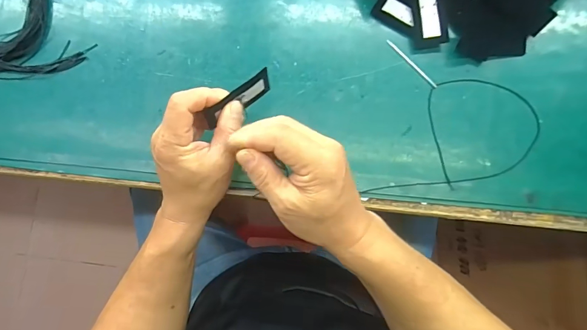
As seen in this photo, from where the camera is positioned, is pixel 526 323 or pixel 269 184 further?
pixel 526 323

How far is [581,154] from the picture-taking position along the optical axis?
16.11 inches

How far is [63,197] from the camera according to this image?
1196 millimetres

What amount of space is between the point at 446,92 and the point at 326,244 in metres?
0.221

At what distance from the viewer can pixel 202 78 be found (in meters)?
0.403

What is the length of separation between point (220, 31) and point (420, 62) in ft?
0.734

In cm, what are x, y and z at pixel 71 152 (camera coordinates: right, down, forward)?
(-26.1, -1.4, 39.4)

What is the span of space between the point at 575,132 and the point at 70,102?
0.550 meters

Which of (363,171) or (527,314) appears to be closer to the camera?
(363,171)

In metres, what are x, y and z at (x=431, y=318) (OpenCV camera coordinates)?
(0.113, 0.128, 0.317)

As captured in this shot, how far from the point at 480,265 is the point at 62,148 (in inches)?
36.36

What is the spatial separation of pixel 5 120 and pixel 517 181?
0.573 meters

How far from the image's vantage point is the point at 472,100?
0.409 metres

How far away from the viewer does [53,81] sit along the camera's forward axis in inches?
15.51

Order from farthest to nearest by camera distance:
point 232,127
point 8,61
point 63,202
point 63,202 > point 8,61 > point 232,127

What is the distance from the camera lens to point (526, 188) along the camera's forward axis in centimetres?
40.2

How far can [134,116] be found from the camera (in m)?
0.395

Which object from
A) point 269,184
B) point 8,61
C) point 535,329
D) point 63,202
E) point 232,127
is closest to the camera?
point 269,184

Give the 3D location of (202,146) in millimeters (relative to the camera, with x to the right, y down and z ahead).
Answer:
(-84, -17, 322)

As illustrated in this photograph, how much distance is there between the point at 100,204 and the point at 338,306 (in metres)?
1.188

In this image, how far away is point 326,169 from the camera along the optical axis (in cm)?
27.4

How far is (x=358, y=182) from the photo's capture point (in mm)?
395
